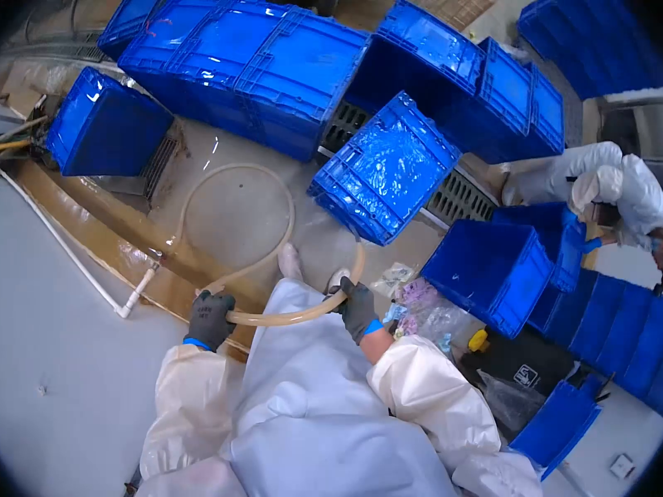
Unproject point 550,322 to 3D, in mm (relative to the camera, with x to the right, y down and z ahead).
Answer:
(1543, 512, 1234)

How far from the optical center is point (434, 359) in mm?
372

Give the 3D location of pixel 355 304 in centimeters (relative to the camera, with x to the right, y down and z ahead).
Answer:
(4.6, 10.7, 47.5)

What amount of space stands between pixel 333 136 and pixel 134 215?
44.15 inches

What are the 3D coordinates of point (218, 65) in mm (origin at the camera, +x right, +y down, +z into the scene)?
(-311, -514, 520)

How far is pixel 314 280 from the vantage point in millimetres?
1274

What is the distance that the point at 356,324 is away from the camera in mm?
457

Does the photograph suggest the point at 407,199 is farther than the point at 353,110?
No

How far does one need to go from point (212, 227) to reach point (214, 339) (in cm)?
80.7

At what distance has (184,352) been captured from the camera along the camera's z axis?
0.349 metres

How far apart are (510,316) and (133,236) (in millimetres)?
1728

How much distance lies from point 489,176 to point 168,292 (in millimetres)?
1809

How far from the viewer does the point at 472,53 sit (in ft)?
2.055

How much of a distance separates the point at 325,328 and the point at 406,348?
0.276 metres

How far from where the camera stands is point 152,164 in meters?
1.050

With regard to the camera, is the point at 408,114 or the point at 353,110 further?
the point at 353,110

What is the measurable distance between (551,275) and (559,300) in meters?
0.889

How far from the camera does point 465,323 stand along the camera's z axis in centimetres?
135.5

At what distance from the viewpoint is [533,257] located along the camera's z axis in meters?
0.774

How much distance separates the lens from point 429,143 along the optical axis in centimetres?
64.9
